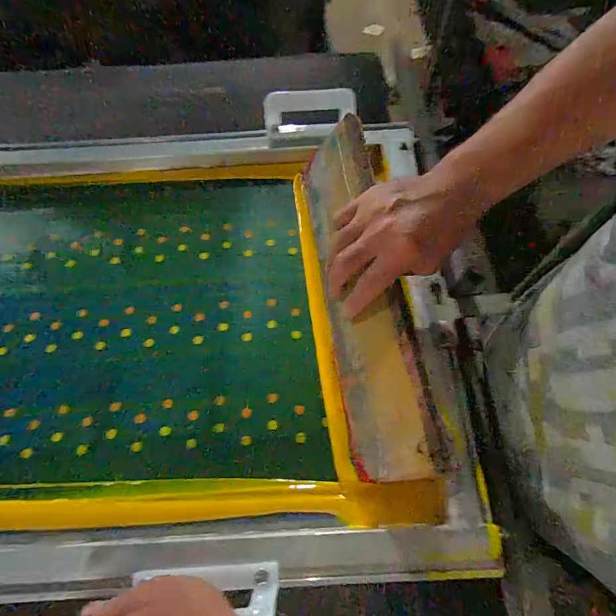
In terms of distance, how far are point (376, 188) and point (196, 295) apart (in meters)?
0.245

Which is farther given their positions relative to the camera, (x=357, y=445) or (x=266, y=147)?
(x=266, y=147)

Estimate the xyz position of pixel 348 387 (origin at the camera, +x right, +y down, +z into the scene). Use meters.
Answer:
(0.041, 0.080, 0.382)

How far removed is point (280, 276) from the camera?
18.35 inches

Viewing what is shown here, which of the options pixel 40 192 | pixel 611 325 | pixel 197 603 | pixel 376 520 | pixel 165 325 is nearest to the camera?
pixel 611 325

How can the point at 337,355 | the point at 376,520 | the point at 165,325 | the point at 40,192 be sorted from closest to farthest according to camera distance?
the point at 376,520 → the point at 337,355 → the point at 165,325 → the point at 40,192

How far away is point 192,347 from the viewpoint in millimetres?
433

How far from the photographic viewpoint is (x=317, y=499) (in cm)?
36.5

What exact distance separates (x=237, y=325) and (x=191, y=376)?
0.251 feet

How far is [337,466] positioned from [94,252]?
40.1 centimetres

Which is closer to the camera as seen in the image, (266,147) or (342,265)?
(342,265)

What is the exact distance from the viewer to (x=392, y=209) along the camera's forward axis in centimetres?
33.5

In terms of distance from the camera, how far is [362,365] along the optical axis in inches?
14.61

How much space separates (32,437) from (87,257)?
0.221 metres

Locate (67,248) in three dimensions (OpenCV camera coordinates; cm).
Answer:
(-31.5, -7.8, 49.4)

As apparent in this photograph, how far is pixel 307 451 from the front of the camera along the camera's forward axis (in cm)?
38.5

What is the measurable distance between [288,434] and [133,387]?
17.9 centimetres

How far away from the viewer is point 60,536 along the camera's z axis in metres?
0.360

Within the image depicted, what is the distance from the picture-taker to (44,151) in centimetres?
53.1

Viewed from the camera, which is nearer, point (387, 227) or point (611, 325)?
point (611, 325)

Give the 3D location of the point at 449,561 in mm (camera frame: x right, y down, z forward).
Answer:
(121, 218, 325)

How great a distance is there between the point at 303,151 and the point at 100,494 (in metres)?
0.477

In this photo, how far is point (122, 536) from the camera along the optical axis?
354 millimetres
